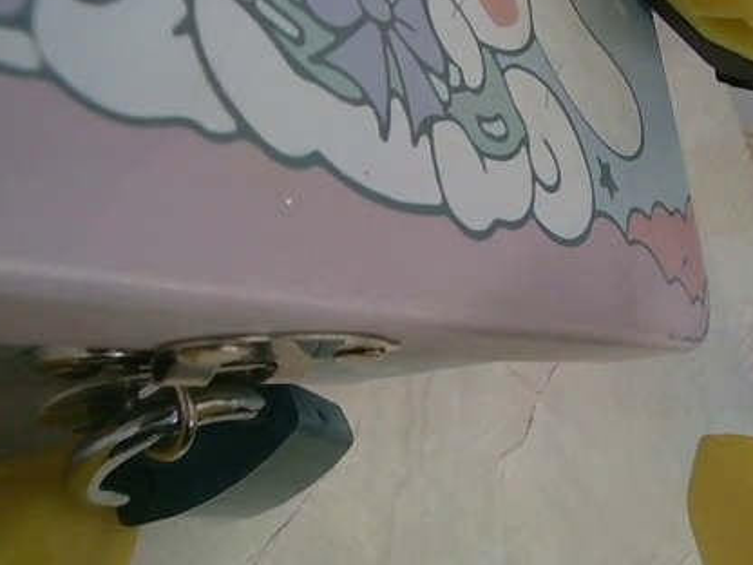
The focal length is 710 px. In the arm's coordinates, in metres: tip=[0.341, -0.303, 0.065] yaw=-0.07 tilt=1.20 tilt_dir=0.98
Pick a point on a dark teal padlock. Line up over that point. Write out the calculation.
Dark teal padlock: pixel (230, 453)
Where the gripper would land: (198, 498)
Gap right in the image ≈ -0.027 m (measured in the arm's xy plane; from this camera angle, the point appears right of the landing spot)
Gap up in the image ≈ -0.001 m
Image right, in the arm's axes = (cos(yaw), sin(yaw)) = (cos(-0.07), sin(-0.07)) = (0.998, -0.070)
Image up, in the arm's axes = (-sin(yaw), cos(yaw)) = (0.070, 0.998)
Move = gap right · image right + gap up · image up = -0.027 · (0.998, -0.070) + (-0.001) · (0.070, 0.998) = (-0.027, 0.001) m
New position = tip + move = (0.341, -0.303) + (-0.027, 0.001) = (0.314, -0.302) m
Distance to move = √((-0.027)² + 0.001²) = 0.027 m
Already lined up (within 0.02 m)? 0.027 ≥ 0.02, so no
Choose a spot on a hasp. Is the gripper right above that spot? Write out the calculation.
Hasp: pixel (203, 357)
Where the gripper would land: (198, 498)
Gap right in the image ≈ -0.044 m
Gap up in the image ≈ 0.003 m
Image right, in the arm's axes = (cos(yaw), sin(yaw)) = (cos(-0.07), sin(-0.07)) = (0.998, -0.070)
Image up, in the arm's axes = (-sin(yaw), cos(yaw)) = (0.070, 0.998)
Move = gap right · image right + gap up · image up = -0.044 · (0.998, -0.070) + 0.003 · (0.070, 0.998) = (-0.044, 0.006) m
New position = tip + move = (0.341, -0.303) + (-0.044, 0.006) = (0.297, -0.297) m
Distance to move = √((-0.044)² + 0.006²) = 0.044 m
Lined up (within 0.02 m)? 0.044 ≥ 0.02, so no
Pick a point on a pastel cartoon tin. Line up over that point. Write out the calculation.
Pastel cartoon tin: pixel (294, 40)
Where the gripper would land: (198, 498)
Gap right in the image ≈ -0.051 m (measured in the arm's xy plane; from this camera angle, the point appears right of the landing spot)
Gap up in the image ≈ 0.023 m
Image right, in the arm's axes = (cos(yaw), sin(yaw)) = (cos(-0.07), sin(-0.07)) = (0.998, -0.070)
Image up, in the arm's axes = (-sin(yaw), cos(yaw)) = (0.070, 0.998)
Move = gap right · image right + gap up · image up = -0.051 · (0.998, -0.070) + 0.023 · (0.070, 0.998) = (-0.049, 0.027) m
New position = tip + move = (0.341, -0.303) + (-0.049, 0.027) = (0.292, -0.276) m
Distance to move = √((-0.049)² + 0.027²) = 0.056 m
Already lined up (within 0.02 m)? 0.056 ≥ 0.02, so no
